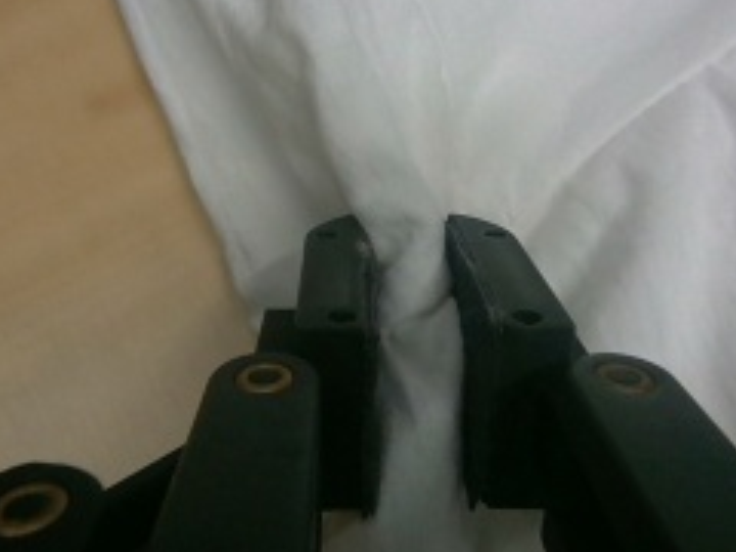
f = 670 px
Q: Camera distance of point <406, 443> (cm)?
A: 8.8 cm or so.
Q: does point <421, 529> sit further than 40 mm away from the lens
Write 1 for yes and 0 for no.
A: 1
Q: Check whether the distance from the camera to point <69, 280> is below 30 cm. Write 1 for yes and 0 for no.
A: 1
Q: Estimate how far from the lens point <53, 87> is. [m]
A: About 0.136 m from the camera.
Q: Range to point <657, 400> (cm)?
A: Close to 6.9 cm.
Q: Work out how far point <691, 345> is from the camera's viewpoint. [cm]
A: The depth is 9.8 cm.
